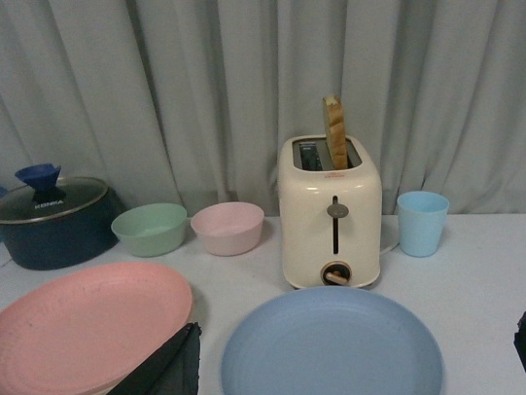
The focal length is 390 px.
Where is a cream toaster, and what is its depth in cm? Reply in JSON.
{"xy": [329, 206], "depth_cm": 44.7}
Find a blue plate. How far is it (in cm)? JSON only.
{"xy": [332, 370], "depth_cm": 41.1}
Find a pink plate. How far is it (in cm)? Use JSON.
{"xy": [74, 336], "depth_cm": 46.3}
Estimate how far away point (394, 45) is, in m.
0.55
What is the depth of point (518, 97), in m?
0.59
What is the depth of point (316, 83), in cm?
59.3
